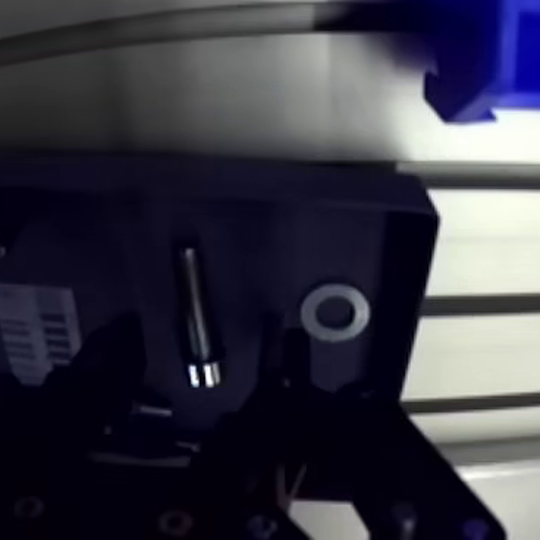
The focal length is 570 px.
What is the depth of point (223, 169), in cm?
15.9
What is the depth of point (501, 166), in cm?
17.7
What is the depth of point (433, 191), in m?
0.177
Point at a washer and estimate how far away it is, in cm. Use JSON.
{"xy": [333, 291], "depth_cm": 18.5}
